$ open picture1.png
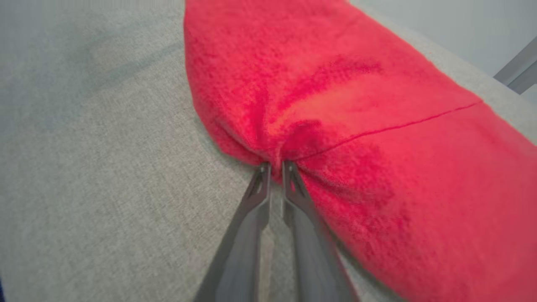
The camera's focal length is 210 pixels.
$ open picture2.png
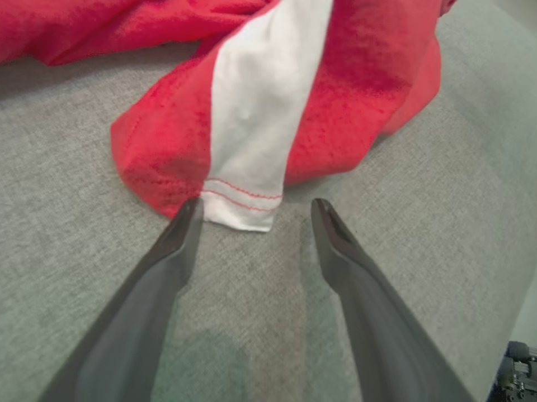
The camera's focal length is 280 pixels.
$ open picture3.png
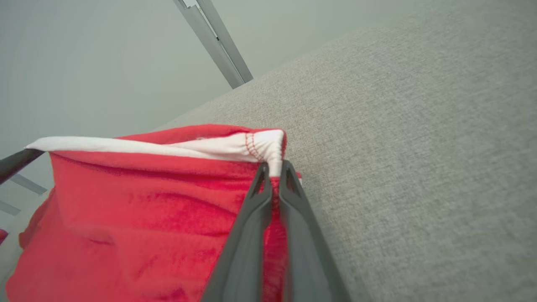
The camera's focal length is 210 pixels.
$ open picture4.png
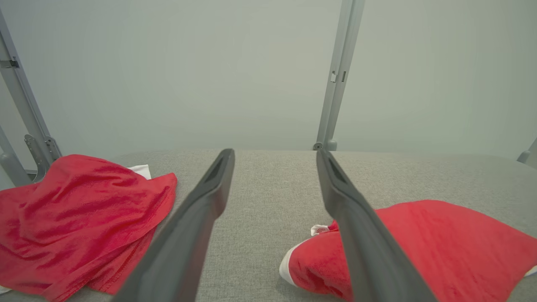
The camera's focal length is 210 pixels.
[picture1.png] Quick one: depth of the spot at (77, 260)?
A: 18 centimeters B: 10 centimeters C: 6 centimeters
B: 10 centimeters
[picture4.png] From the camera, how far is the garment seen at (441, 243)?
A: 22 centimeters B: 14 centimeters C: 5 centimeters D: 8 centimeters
A: 22 centimeters
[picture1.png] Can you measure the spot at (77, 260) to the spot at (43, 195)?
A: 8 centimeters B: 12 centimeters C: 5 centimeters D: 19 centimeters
C: 5 centimeters
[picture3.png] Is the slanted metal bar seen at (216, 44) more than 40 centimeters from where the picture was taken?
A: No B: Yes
B: Yes
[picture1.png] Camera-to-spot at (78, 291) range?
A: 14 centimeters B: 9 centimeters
B: 9 centimeters
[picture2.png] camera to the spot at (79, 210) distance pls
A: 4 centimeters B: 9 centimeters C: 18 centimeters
B: 9 centimeters
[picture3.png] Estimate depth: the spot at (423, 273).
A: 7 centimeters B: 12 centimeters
A: 7 centimeters
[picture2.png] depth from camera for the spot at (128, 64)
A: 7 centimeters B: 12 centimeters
B: 12 centimeters
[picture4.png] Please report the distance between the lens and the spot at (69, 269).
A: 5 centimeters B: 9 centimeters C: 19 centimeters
C: 19 centimeters
